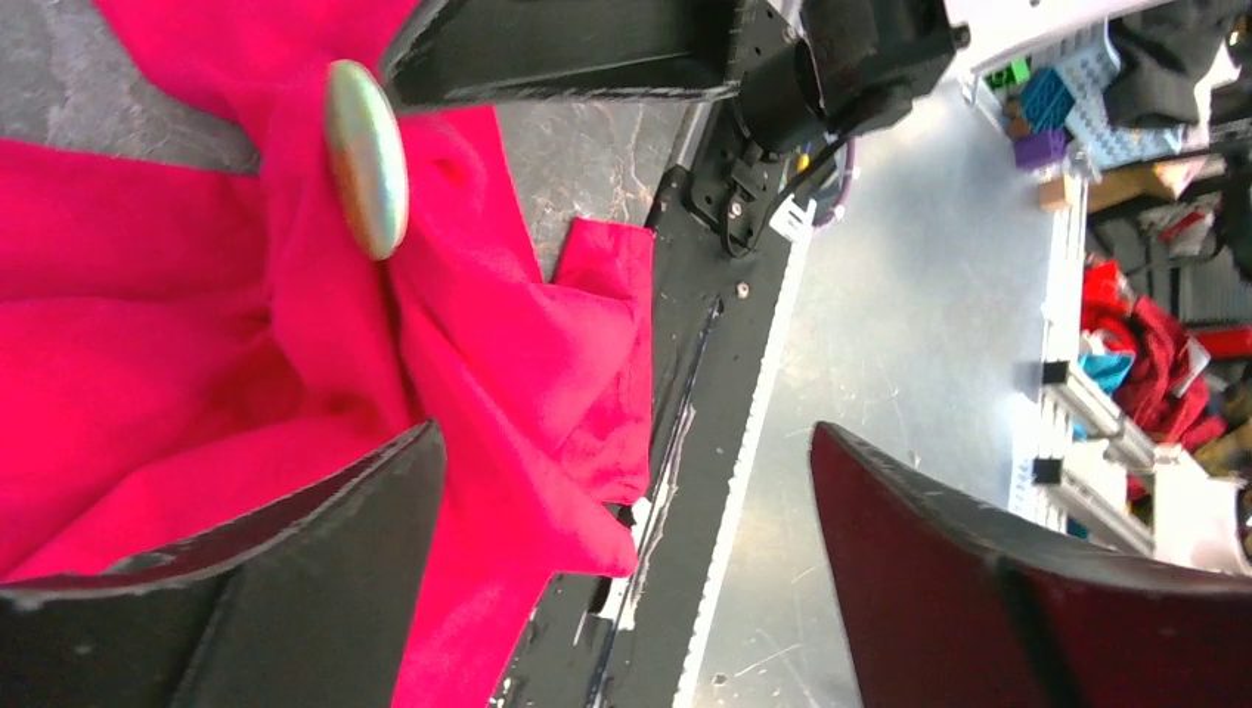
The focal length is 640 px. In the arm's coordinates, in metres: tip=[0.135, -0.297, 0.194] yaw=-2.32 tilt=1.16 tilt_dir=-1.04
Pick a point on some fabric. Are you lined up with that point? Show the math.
Fabric: pixel (223, 353)
Where the gripper would land if it went straight down: (417, 458)
Offset right in the image ≈ -0.081 m
Offset up in the image ≈ 0.040 m
Image right, in the arm's axes = (cos(yaw), sin(yaw)) = (cos(-2.32), sin(-2.32)) = (-0.681, -0.732)
Image up, in the arm's axes = (-sin(yaw), cos(yaw)) = (0.732, -0.681)
Move = offset right × image right + offset up × image up = -0.081 × (-0.681, -0.732) + 0.040 × (0.732, -0.681) = (0.084, 0.032) m
New position = tip + move = (0.135, -0.297) + (0.084, 0.032) = (0.219, -0.265) m
Length of the move = √(0.084² + 0.032²) = 0.090 m
Lined up (within 0.02 m)? 0.090 ≥ 0.02, so no
